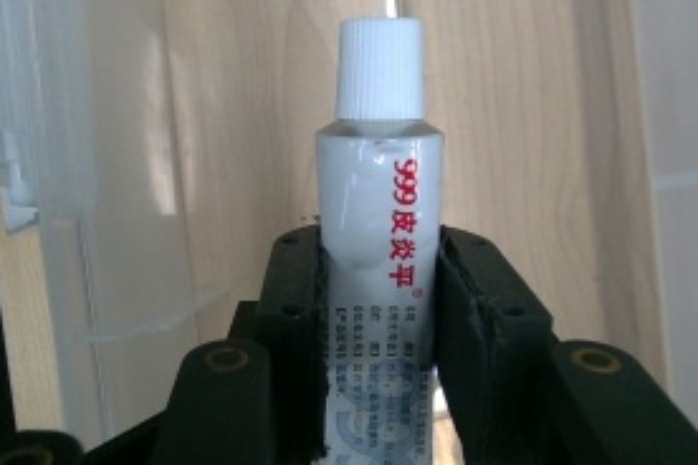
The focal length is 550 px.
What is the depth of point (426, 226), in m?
0.092
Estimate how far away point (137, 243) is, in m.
0.211
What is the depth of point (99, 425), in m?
0.214
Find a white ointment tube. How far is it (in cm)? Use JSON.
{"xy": [380, 145], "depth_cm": 8.8}
